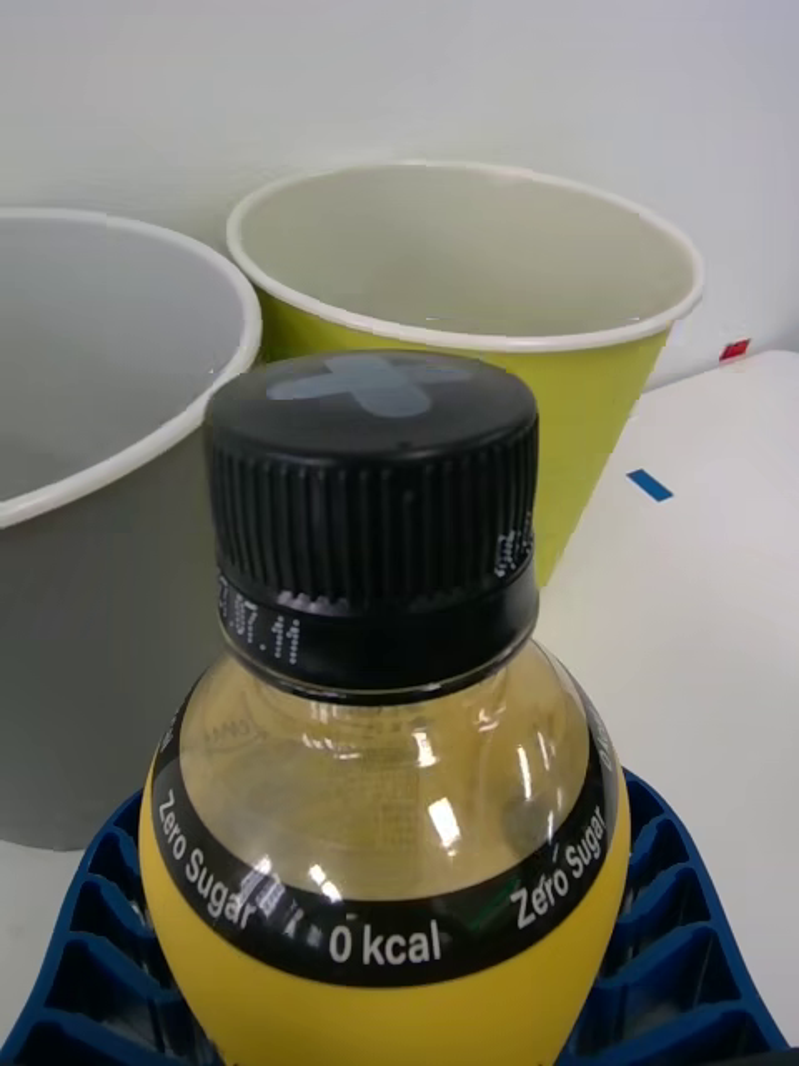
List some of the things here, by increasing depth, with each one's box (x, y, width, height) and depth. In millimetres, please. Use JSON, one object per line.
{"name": "gray bucket", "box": [0, 210, 261, 638], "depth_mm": 295}
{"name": "blue tape piece", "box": [628, 468, 46, 33], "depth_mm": 530}

